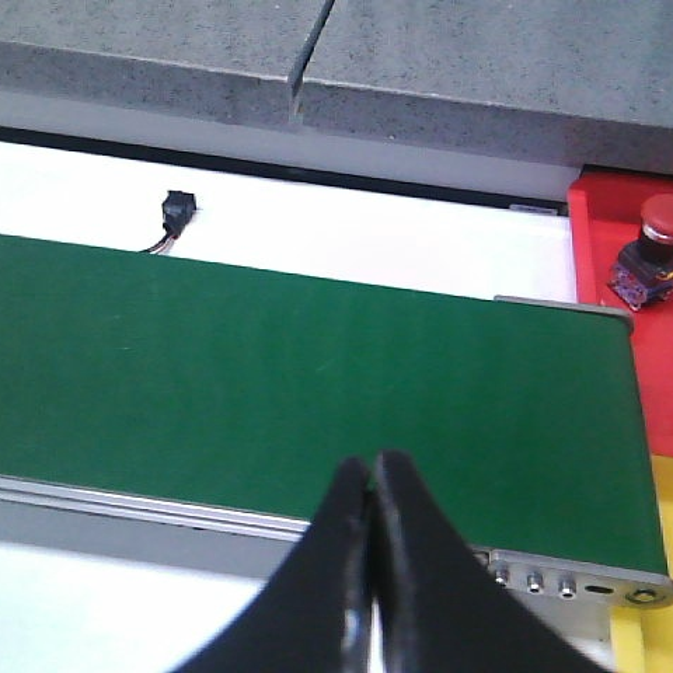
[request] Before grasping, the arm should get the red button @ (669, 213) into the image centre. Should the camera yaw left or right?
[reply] Right
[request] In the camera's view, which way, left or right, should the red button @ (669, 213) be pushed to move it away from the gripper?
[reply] Right
